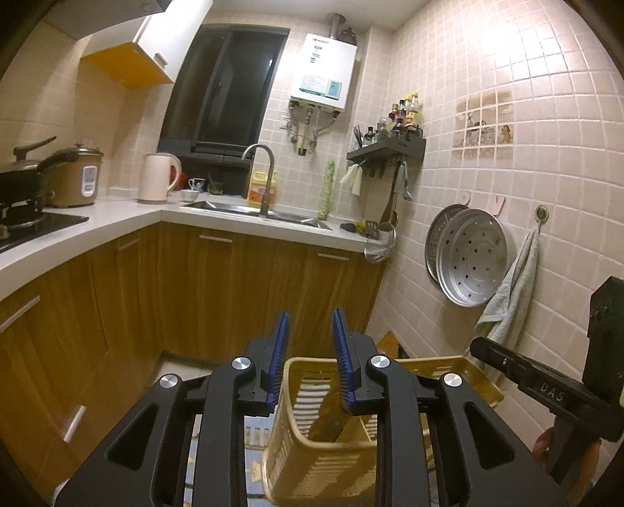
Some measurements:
**Depth to the towel at (511, 289), please.**
38.3 cm

**Of pixel (133, 109) and the yellow slotted utensil basket at (312, 460), which one is farther from the camera?**
pixel (133, 109)

**What's the distance from my viewpoint to pixel (417, 348)?**
76.8 cm

**Of pixel (249, 62) and pixel (416, 313), which one is farther from the camera?**
pixel (249, 62)

**Give me the depth of pixel (373, 109).**
124.6 cm

**Camera distance of pixel (139, 104)?**
90.0 cm

**Depth of pixel (210, 130) from the viewer?**
132.4 cm

